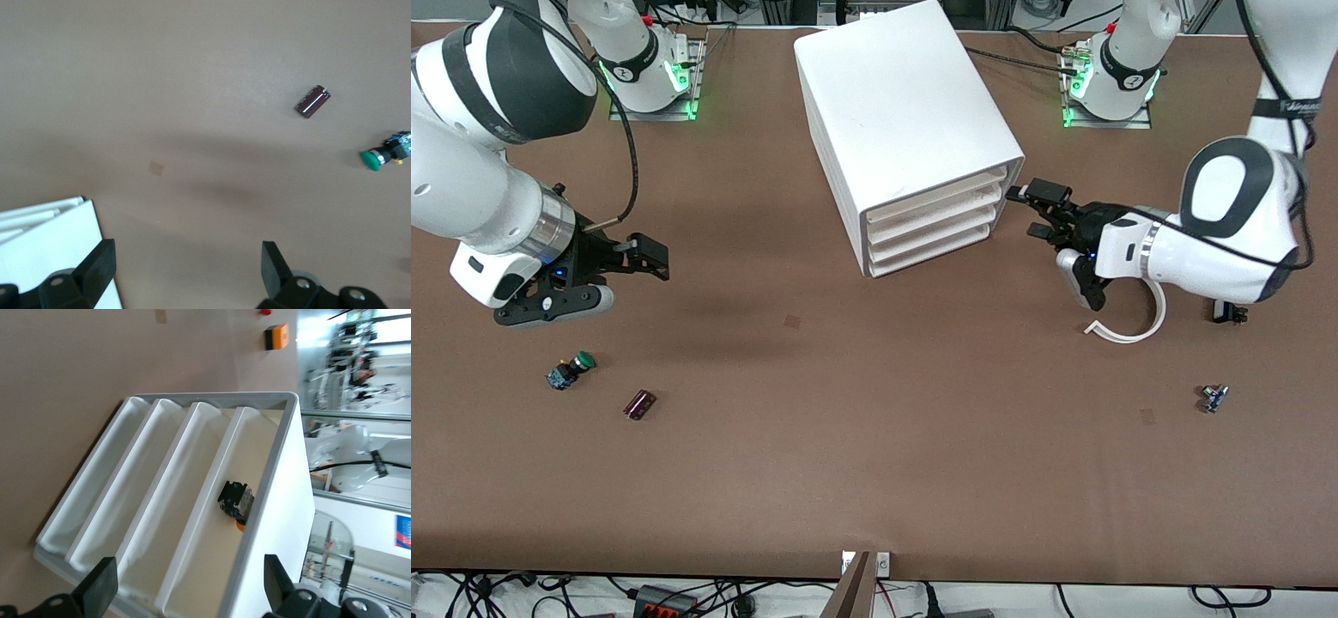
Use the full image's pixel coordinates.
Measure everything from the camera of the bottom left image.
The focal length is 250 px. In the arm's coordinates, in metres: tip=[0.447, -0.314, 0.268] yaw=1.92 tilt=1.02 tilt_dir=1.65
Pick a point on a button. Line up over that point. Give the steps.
Button: pixel (235, 501)
Going straight down, the gripper lands at: (14, 483)
Gap right in the image ≈ 0.139 m
Gap up in the image ≈ -0.025 m
Image right, in the arm's axes = (cos(yaw), sin(yaw)) = (cos(1.92), sin(1.92)) = (-0.342, 0.940)
Image up, in the arm's axes = (-sin(yaw), cos(yaw)) = (-0.940, -0.342)
Move = gap right × image right + gap up × image up = 0.139 × (-0.342, 0.940) + (-0.025) × (-0.940, -0.342) = (-0.024, 0.139) m
Target = tip + move = (0.447, -0.314) + (-0.024, 0.139) = (0.423, -0.175) m
Length of the move = √((-0.024)² + 0.139²) = 0.141 m
Lined up before the move (within 0.02 m)? 0.141 ≥ 0.02, so no
